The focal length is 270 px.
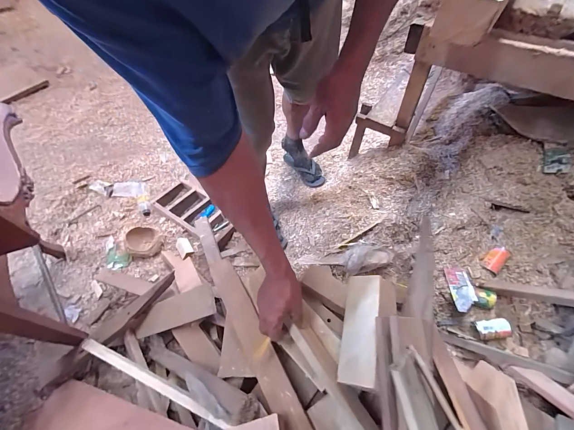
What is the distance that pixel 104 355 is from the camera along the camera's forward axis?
658 millimetres

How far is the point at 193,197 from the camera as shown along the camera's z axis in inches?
46.75

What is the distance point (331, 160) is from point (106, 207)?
1073 millimetres

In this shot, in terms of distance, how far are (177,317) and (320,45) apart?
0.81m

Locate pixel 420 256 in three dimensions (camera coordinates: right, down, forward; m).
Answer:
(0.305, 0.095, 0.607)

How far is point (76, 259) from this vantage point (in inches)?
41.52

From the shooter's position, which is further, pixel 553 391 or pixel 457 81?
pixel 457 81

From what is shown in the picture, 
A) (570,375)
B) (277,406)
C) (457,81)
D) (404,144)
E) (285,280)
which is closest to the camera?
(285,280)

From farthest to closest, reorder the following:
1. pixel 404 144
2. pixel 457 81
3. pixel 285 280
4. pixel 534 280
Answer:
pixel 457 81
pixel 404 144
pixel 534 280
pixel 285 280

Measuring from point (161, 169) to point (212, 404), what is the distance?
1.10 metres

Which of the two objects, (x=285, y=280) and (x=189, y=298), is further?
(x=189, y=298)

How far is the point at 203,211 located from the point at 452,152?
1.02m

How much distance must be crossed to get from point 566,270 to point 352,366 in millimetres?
830

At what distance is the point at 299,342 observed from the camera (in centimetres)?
53.7

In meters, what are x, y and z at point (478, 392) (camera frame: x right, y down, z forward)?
(0.386, 0.359, 0.538)

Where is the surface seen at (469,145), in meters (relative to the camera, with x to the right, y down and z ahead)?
(0.687, -0.261, 1.005)

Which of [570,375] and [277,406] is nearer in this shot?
[277,406]

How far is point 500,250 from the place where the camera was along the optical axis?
34.02 inches

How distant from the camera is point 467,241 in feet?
2.93

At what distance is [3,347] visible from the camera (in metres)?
0.83

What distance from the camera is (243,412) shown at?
49.9 centimetres

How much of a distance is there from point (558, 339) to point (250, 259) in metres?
0.97

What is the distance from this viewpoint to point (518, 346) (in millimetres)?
778
